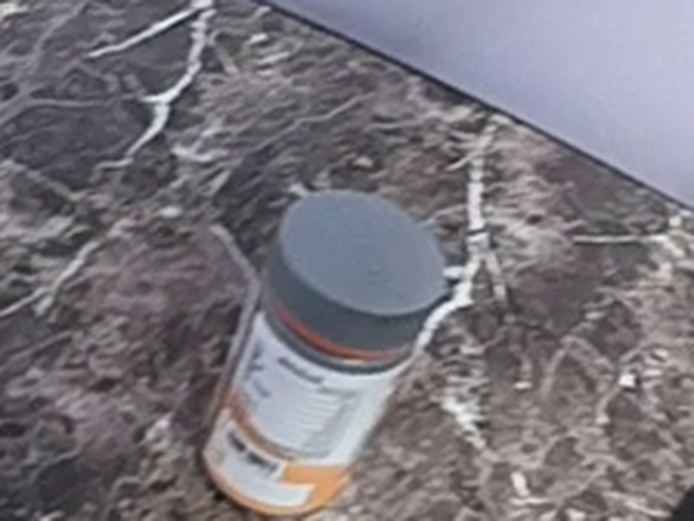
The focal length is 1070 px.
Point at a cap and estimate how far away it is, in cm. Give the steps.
Location: (357, 271)
Opposite edges: (276, 238), (437, 302)
Span in pixels = √((437 - 276)² + (302 - 238)²) = 173 px
Real span ≈ 4.9 cm
Distance = focal length × real span / span in pixels = 1070 × 4.9 / 173 = 30.3 cm
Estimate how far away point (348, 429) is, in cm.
33.0
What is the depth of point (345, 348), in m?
0.30
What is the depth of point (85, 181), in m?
0.46
